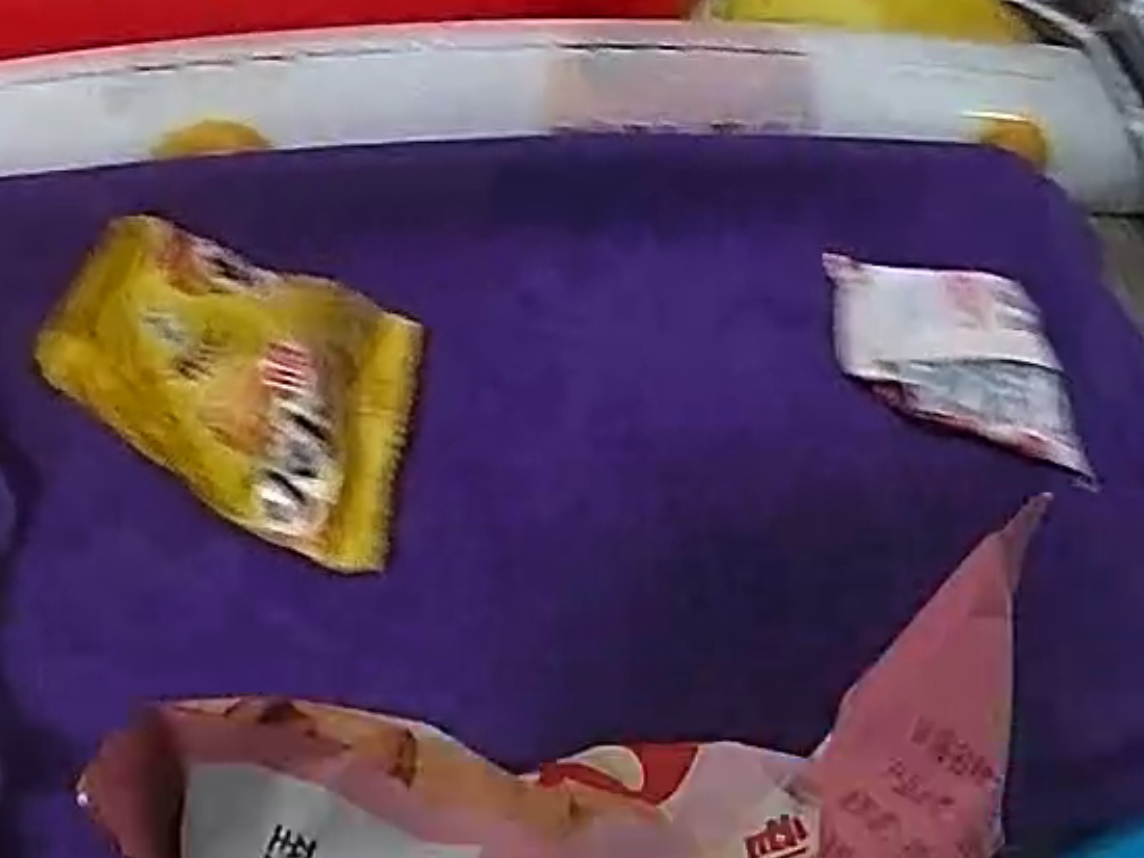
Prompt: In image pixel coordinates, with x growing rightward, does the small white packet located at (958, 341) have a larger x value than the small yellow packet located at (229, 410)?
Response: yes

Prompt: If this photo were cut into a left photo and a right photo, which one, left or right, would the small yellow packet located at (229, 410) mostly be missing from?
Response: right

